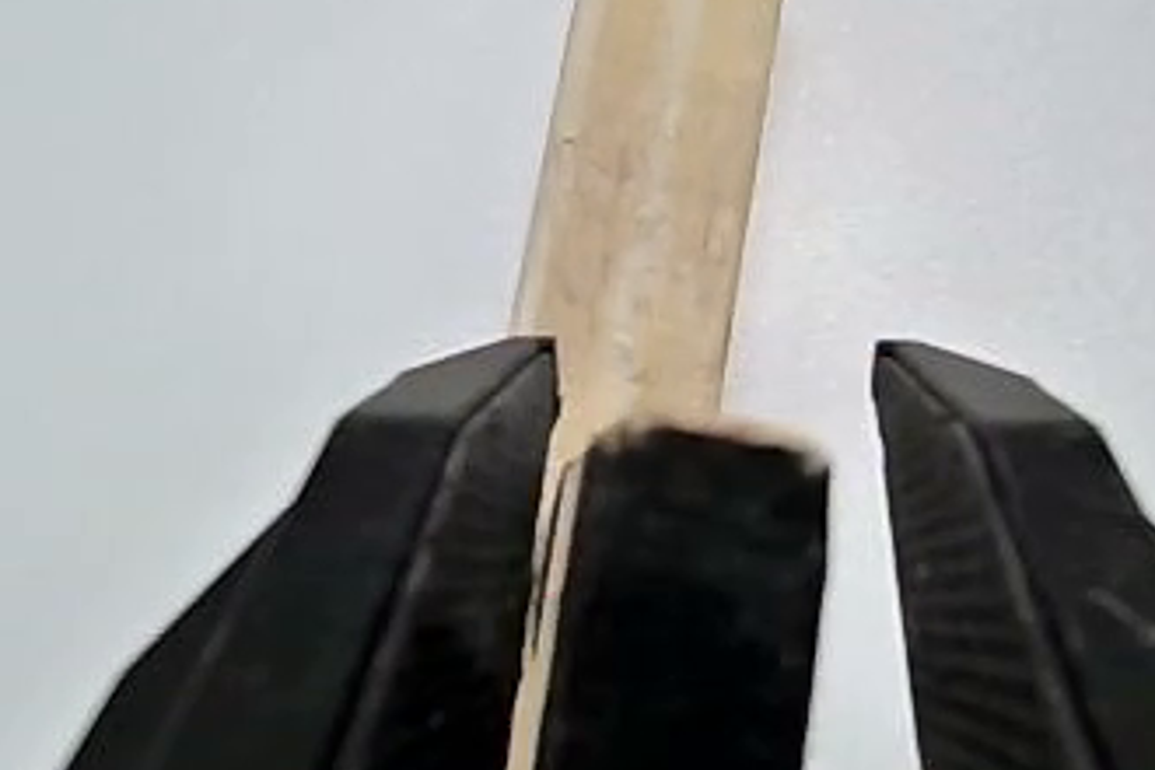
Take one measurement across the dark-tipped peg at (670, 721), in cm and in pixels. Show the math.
Actual span ≈ 2.3 cm
Edge pixels: (542, 707), (806, 737)
Span in the image = sqrt((806 - 542)^2 + (737 - 707)^2) = 266 px
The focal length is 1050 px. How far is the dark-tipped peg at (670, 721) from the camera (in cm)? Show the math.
Distance = focal length * actual span / span in the image = 1050 * 2.3 / 266 = 9.1 cm
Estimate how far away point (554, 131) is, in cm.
18.0
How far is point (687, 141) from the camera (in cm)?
17.8
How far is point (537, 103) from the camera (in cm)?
19.9
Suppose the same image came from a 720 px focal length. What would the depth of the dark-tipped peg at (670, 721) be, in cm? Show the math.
Distance = focal length * actual span / span in the image = 720 * 2.3 / 266 = 6.2 cm
